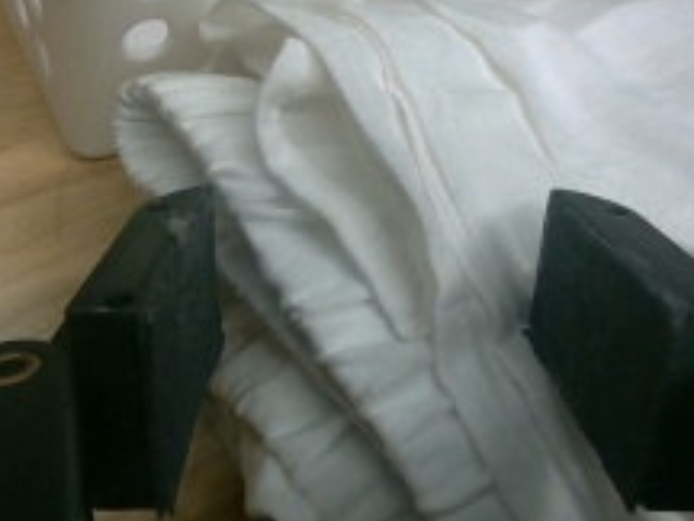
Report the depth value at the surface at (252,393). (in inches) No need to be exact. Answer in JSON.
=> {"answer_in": 4}
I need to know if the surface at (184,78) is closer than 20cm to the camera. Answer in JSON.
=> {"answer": true}
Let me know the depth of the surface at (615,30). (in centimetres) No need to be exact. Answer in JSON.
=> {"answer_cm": 19}
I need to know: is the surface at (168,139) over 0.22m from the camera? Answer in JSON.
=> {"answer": false}
